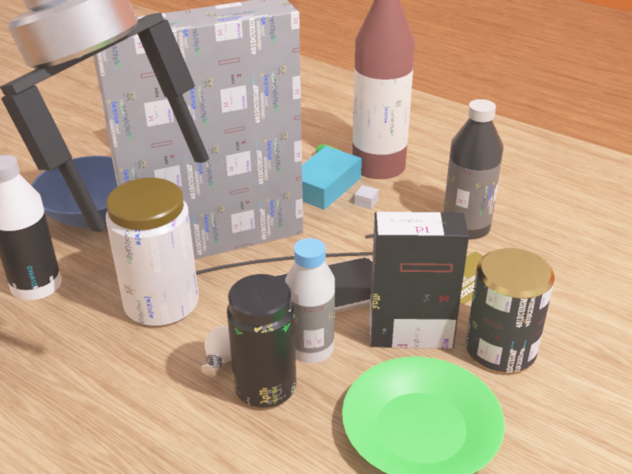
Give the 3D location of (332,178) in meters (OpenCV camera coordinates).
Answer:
(0.022, -0.076, 1.044)

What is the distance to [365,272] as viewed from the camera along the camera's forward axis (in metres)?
0.93

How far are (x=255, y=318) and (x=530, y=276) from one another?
0.27 m

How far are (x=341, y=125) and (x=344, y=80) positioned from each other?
0.15 meters

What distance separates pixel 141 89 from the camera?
81.4 cm

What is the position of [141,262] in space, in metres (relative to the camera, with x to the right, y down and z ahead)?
(-0.177, 0.026, 0.811)

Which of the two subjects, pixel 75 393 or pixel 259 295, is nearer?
pixel 259 295

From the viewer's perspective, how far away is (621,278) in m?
0.93

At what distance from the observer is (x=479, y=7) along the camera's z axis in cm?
362.1

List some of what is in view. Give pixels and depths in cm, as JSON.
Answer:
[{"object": "jar", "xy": [262, 340], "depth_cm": 71.7}, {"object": "block", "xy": [366, 197], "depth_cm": 103.8}]

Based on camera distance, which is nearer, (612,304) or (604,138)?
(612,304)

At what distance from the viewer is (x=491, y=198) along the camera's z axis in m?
0.96

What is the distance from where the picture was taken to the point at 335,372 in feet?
2.68

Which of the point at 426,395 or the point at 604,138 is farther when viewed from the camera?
the point at 604,138

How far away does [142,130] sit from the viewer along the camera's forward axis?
841 millimetres

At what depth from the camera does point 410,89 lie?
104.5 cm

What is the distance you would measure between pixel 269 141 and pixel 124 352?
28.1cm

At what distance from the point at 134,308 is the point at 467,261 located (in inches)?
15.40
